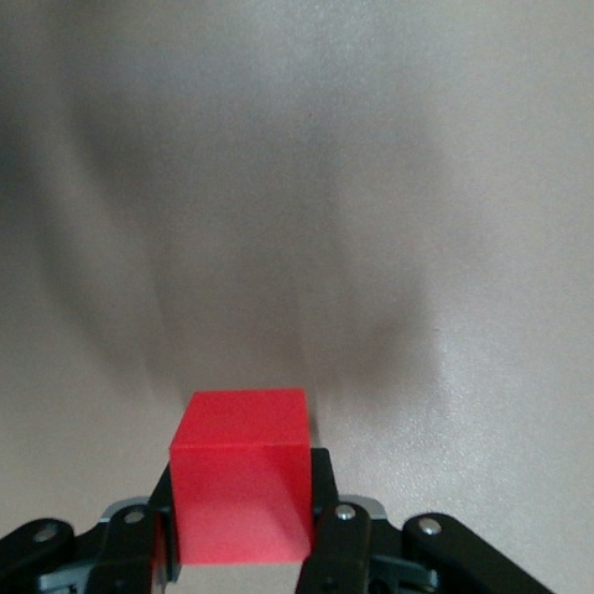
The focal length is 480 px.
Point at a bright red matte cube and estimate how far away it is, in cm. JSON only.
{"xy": [239, 451], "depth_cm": 11.7}
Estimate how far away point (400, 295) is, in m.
0.170
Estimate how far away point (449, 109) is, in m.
0.162
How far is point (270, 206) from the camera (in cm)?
17.3
